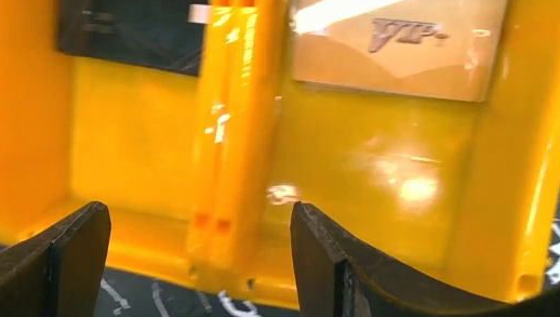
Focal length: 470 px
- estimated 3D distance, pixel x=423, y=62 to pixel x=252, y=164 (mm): 93
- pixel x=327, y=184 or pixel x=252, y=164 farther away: pixel x=327, y=184
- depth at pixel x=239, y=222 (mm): 195
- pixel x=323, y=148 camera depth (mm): 256
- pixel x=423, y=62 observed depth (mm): 224
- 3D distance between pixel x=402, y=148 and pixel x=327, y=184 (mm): 43
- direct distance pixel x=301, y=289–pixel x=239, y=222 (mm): 67
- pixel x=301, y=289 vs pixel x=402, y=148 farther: pixel x=402, y=148
